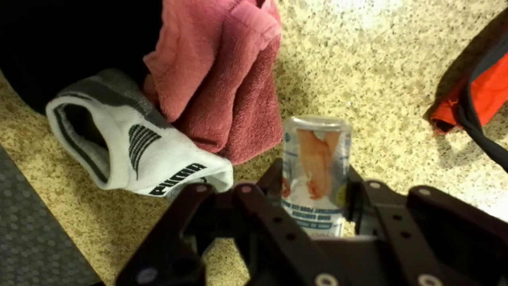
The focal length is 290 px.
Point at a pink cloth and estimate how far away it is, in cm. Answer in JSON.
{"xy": [226, 87], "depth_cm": 21.9}
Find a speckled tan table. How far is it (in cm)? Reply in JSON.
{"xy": [341, 68], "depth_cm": 25.7}
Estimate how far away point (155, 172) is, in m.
0.214
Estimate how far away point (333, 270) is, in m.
0.072
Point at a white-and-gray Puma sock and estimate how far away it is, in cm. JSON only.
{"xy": [158, 159], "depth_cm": 21.1}
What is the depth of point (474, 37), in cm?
24.4
